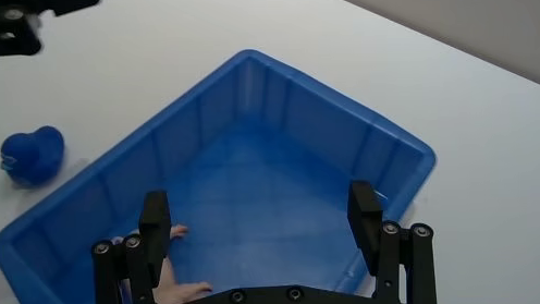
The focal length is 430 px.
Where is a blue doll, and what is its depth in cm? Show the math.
Location: (34, 155)
Edges: (0, 157), (63, 157)
Size in pixels = 63 - 0 = 63 px
Actual size ~ 4.7 cm
Distance from the camera = focal length * actual size / size in pixels = 430 * 4.7 / 63 = 32.1 cm
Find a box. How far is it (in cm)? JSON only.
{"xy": [281, 110], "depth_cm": 38.0}
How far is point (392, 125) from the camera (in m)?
0.317
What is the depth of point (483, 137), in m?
0.404
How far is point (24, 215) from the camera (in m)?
0.259
